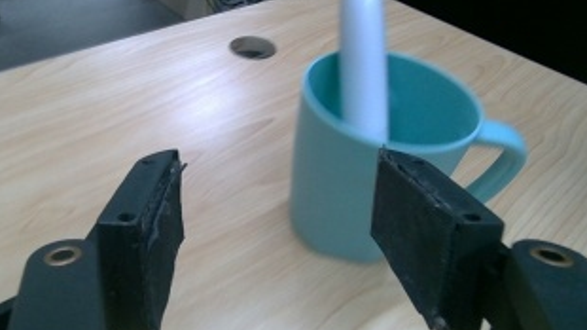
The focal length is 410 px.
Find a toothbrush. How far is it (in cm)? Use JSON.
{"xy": [362, 35], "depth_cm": 21.4}
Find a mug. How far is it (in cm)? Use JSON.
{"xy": [364, 173], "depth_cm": 20.2}
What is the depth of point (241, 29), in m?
0.459
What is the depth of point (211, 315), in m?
0.218
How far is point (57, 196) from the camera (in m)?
0.270
